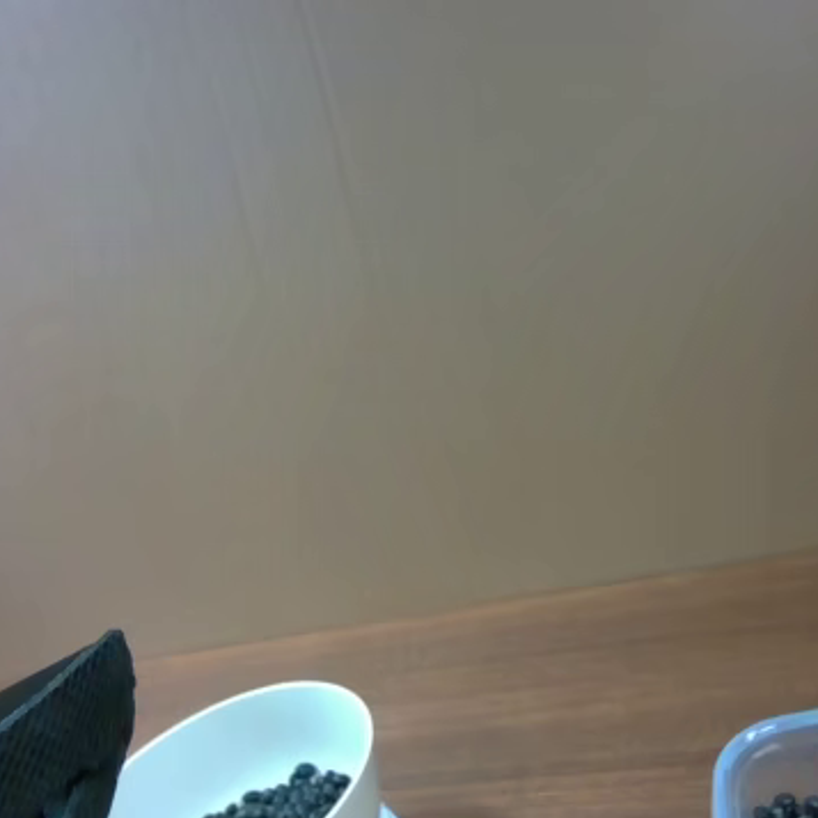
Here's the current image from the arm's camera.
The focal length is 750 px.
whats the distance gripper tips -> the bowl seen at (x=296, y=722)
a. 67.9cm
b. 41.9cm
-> b
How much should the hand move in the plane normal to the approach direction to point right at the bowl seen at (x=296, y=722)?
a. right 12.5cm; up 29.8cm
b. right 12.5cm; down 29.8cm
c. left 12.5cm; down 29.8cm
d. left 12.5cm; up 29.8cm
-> c
